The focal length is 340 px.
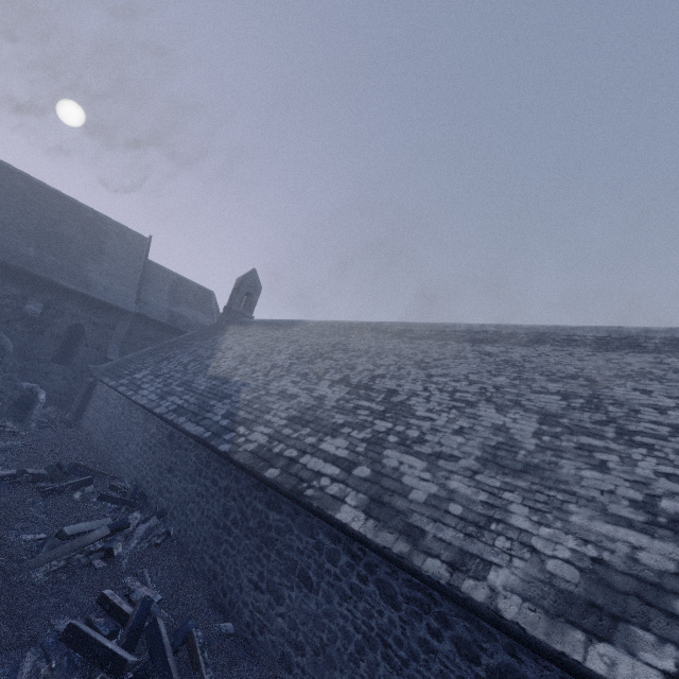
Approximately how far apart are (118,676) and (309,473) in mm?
3742

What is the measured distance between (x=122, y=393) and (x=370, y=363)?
36.6 ft

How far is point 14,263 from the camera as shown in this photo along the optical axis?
17.9 m

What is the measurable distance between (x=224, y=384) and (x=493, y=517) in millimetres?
10201

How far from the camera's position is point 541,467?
224 inches

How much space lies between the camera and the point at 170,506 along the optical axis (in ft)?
30.9

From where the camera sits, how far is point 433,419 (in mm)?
7680

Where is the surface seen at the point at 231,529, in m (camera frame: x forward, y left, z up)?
(7.45, 2.36, -4.18)

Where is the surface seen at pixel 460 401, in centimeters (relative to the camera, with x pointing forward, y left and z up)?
(816, -292, -149)

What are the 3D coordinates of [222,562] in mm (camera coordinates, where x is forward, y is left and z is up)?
(7273, 2512, -4785)

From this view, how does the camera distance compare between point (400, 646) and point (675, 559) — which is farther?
point (400, 646)

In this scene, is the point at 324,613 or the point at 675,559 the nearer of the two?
the point at 675,559

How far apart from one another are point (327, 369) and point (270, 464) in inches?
190

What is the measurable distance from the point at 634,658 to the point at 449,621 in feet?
6.01

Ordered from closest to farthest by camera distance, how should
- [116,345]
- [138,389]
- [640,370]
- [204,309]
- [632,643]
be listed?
1. [632,643]
2. [640,370]
3. [138,389]
4. [116,345]
5. [204,309]

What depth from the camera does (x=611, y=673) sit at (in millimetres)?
3156

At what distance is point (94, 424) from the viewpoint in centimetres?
1639

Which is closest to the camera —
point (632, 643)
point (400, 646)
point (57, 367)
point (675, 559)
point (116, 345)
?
point (632, 643)

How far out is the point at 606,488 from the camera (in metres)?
5.02

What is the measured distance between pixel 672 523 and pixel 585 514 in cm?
91

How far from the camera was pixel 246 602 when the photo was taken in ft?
21.2

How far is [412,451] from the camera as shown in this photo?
6.77 m

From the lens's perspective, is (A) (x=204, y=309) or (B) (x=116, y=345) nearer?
(B) (x=116, y=345)
